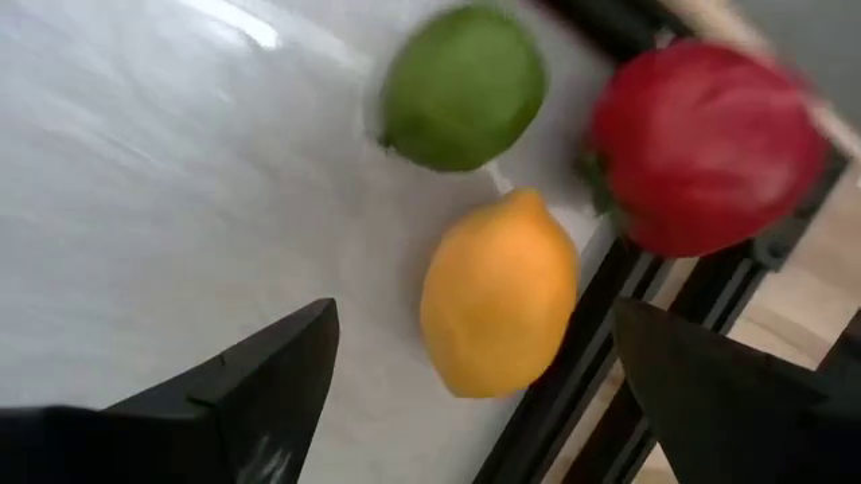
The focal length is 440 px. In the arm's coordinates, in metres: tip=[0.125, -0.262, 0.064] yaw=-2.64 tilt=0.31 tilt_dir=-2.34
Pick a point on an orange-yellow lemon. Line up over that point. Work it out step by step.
Orange-yellow lemon: pixel (498, 292)
Where the gripper would land: (436, 273)
Error right in the image ≈ 0.013 m
Error up in the image ≈ -0.001 m
Image right, in the arm's axes = (cos(yaw), sin(yaw)) = (cos(-2.64), sin(-2.64)) = (-0.877, -0.481)
Image up, in the arm's axes = (-sin(yaw), cos(yaw)) = (0.481, -0.877)
Move = error right · image right + error up · image up = 0.013 · (-0.877, -0.481) + (-0.001) · (0.481, -0.877) = (-0.012, -0.005) m
Target = tip + move = (0.125, -0.262) + (-0.012, -0.005) = (0.113, -0.267) m
Length of the move = √((-0.012)² + (-0.005)²) = 0.013 m
Lined up before the move (within 0.02 m)? 0.013 < 0.02, so yes
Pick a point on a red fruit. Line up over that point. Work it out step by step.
Red fruit: pixel (704, 143)
Where the gripper would land: (436, 273)
Error right in the image ≈ 0.064 m
Error up in the image ≈ 0.042 m
Image right, in the arm's axes = (cos(yaw), sin(yaw)) = (cos(-2.64), sin(-2.64)) = (-0.877, -0.481)
Image up, in the arm's axes = (-sin(yaw), cos(yaw)) = (0.481, -0.877)
Move = error right · image right + error up · image up = 0.064 · (-0.877, -0.481) + 0.042 · (0.481, -0.877) = (-0.036, -0.068) m
Target = tip + move = (0.125, -0.262) + (-0.036, -0.068) = (0.089, -0.330) m
Length of the move = √((-0.036)² + (-0.068)²) = 0.077 m
Lined up before the move (within 0.02 m)? 0.077 ≥ 0.02, so no
